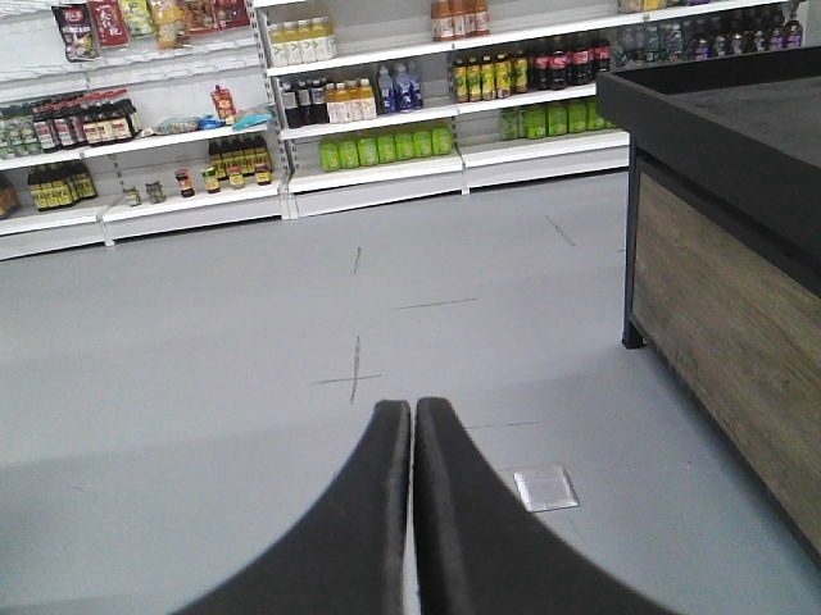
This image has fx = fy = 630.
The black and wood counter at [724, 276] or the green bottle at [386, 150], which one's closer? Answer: the black and wood counter
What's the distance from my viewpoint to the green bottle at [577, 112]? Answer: 3304 mm
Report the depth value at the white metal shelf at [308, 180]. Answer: 3298 mm
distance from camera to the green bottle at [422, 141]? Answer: 3303 mm
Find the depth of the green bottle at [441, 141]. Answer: 3306 mm
